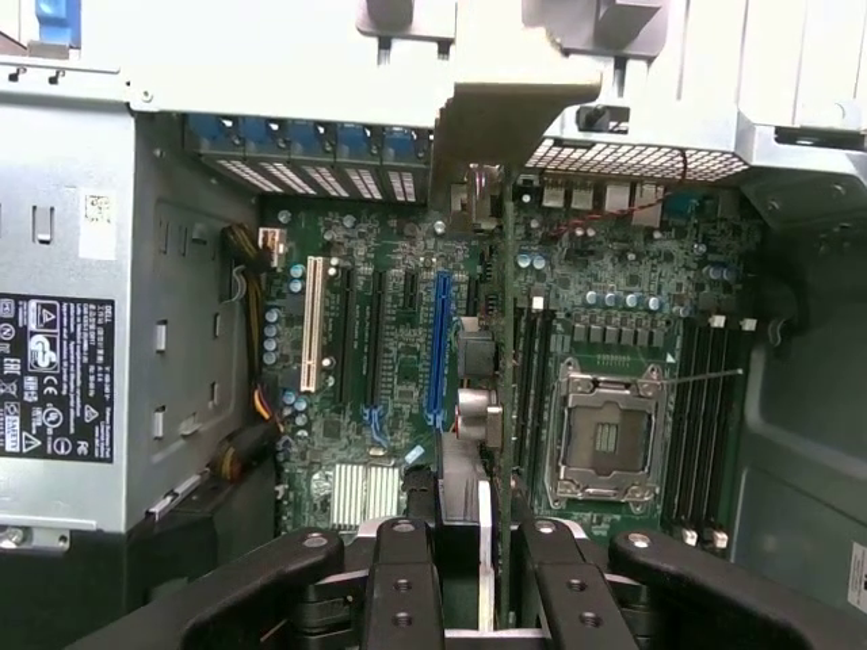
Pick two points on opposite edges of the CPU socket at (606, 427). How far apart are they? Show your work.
Actual span ~ 8.4 cm
Edge pixels: (601, 500), (610, 376)
Span in the image = sqrt((610 - 601)**2 + (500 - 376)**2) = 124 px
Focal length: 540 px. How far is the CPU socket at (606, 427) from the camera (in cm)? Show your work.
Depth = focal length * actual span / span in the image = 540 * 8.4 / 124 = 36.6 cm
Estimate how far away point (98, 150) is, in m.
0.198
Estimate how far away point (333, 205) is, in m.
0.344
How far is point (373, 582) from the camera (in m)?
0.086
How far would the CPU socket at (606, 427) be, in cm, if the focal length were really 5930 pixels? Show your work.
Depth = focal length * actual span / span in the image = 5930 * 8.4 / 124 = 401.7 cm
